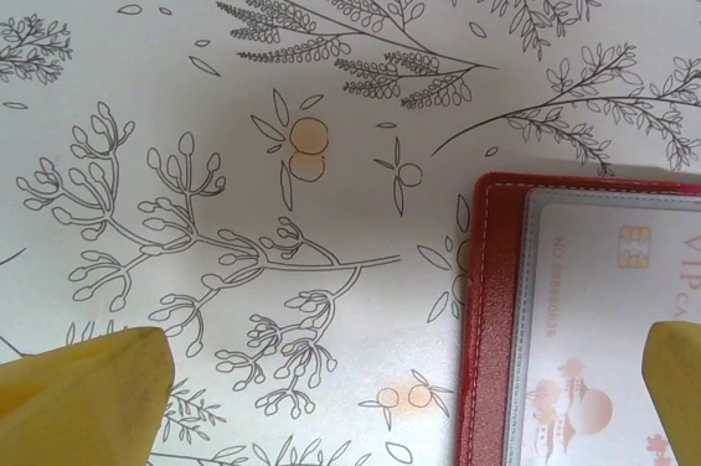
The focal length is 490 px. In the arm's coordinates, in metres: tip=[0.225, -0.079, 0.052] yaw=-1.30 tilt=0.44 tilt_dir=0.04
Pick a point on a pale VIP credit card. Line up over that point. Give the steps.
Pale VIP credit card: at (620, 356)
Going straight down, the gripper lands at: (393, 288)
Error right in the picture ≈ 0.062 m
Error up in the picture ≈ -0.019 m
Picture right, in the arm's axes = (cos(yaw), sin(yaw)) = (cos(-1.30), sin(-1.30)) = (0.267, -0.964)
Picture up, in the arm's axes = (-sin(yaw), cos(yaw)) = (0.964, 0.267)
Move = error right × picture right + error up × picture up = 0.062 × (0.267, -0.964) + (-0.019) × (0.964, 0.267) = (-0.002, -0.065) m
Target = tip + move = (0.225, -0.079) + (-0.002, -0.065) = (0.223, -0.144) m
Length of the move = √((-0.002)² + (-0.065)²) = 0.065 m
Lined up before the move (within 0.02 m)? 0.065 ≥ 0.02, so no
